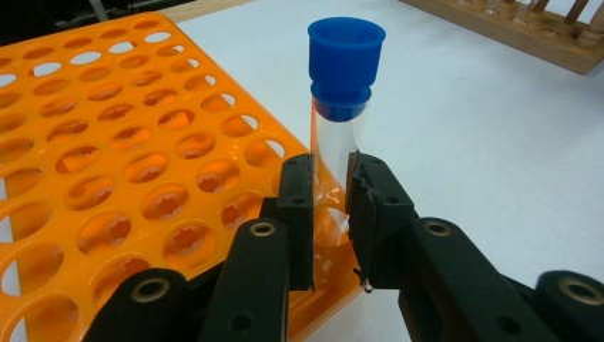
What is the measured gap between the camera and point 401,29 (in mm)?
319

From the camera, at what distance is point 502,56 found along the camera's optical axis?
286 mm

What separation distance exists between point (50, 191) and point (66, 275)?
40 mm

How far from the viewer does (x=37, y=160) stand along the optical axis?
131 mm

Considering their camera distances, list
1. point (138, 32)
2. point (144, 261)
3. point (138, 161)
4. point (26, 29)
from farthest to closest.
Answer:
point (26, 29)
point (138, 32)
point (138, 161)
point (144, 261)

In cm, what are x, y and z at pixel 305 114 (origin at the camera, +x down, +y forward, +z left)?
(-4.2, 22.8, -0.3)

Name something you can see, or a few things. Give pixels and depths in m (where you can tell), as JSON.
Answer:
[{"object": "orange rack", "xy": [128, 143], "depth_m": 0.140}, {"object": "blue cap", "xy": [345, 67]}]

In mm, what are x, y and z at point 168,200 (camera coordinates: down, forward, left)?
(11, 121, 52)

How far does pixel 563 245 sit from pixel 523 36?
0.219 meters

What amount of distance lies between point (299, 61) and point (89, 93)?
169 millimetres

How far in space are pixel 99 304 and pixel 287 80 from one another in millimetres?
206

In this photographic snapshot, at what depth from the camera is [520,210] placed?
0.174 m

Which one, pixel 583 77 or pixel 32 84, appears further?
pixel 583 77

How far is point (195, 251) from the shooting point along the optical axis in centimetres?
10.7

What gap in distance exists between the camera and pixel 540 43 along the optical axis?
278 mm

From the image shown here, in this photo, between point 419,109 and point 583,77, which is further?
point 583,77

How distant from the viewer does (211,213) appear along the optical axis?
0.115m

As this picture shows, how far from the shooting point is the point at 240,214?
0.390 ft
